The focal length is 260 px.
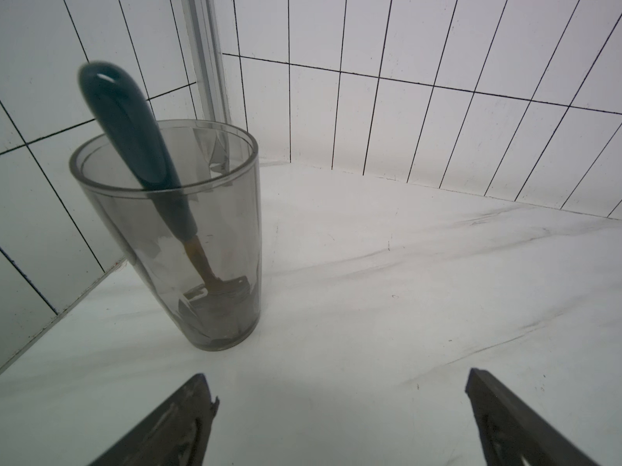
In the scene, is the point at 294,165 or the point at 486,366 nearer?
the point at 486,366

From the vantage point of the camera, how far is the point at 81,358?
191 millimetres

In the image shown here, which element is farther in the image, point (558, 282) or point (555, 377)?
point (558, 282)

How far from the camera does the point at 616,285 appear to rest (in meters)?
0.260

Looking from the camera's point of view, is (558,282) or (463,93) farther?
(463,93)

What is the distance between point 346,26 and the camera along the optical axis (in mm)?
313

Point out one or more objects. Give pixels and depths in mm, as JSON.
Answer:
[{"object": "grey cup", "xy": [173, 241], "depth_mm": 123}]

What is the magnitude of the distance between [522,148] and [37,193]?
546 millimetres

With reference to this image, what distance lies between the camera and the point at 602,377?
189 millimetres

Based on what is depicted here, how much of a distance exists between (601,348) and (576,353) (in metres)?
0.029

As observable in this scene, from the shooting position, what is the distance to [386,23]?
303mm

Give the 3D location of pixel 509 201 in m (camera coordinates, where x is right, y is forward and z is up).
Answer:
(0.313, 0.387, 0.046)

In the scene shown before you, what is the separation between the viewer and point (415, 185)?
40.0cm

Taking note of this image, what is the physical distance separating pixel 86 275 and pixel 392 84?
39.6 cm

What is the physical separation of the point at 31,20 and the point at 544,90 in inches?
20.56

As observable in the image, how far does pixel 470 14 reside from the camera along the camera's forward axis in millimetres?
282

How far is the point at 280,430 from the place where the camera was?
0.164 m

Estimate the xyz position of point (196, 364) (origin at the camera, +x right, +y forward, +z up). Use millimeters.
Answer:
(-79, 192, -87)
